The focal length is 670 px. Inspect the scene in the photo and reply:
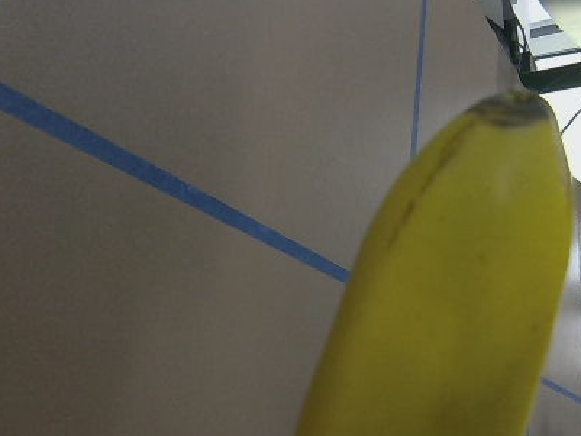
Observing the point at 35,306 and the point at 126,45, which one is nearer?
the point at 35,306

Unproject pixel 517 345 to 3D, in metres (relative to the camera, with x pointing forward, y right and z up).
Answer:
(0.110, 0.038, -0.021)

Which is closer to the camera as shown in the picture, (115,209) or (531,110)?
(531,110)

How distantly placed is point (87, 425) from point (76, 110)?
132mm

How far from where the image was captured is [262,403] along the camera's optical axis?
38.5cm

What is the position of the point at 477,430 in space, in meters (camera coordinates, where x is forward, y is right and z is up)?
(0.110, 0.031, -0.035)

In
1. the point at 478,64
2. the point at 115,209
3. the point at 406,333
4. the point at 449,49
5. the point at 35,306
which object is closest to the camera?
the point at 406,333

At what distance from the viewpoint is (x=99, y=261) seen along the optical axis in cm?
29.2

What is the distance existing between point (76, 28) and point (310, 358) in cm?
24.5

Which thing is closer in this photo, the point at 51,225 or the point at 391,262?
the point at 391,262

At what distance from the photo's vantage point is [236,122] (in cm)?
38.1

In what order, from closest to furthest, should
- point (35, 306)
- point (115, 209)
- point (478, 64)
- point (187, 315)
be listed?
point (35, 306) → point (115, 209) → point (187, 315) → point (478, 64)

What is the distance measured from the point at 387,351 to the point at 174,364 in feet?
0.765

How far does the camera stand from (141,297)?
1.023ft

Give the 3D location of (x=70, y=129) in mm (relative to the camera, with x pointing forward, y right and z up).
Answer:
(284, -92, 37)

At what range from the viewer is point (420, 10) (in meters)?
0.633

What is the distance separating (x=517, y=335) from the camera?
110 millimetres

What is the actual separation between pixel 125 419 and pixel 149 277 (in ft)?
0.210

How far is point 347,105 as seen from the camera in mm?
496

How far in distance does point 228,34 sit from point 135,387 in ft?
0.649

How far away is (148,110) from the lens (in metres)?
0.323

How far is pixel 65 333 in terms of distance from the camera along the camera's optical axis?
0.904 ft
